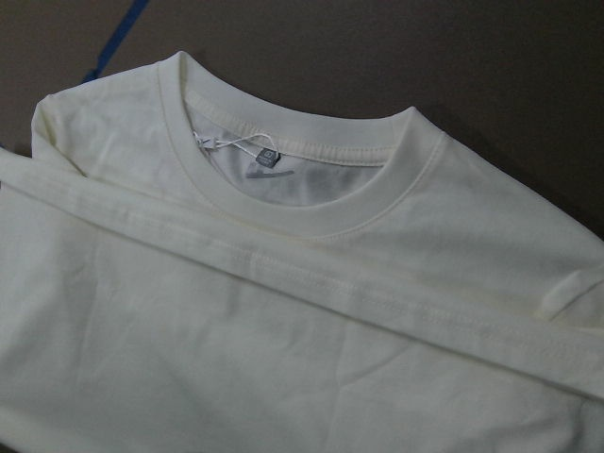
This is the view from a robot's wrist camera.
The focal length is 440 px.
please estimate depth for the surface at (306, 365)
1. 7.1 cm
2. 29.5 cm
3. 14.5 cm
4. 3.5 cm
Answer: 2
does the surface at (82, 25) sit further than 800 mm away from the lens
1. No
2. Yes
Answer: 1
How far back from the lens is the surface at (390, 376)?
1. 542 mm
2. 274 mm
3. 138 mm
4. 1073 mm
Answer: 2
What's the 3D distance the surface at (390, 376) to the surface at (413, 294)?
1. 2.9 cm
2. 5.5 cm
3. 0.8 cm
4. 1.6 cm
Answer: 2
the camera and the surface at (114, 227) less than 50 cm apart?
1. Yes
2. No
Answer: 1
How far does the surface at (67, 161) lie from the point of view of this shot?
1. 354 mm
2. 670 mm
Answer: 1
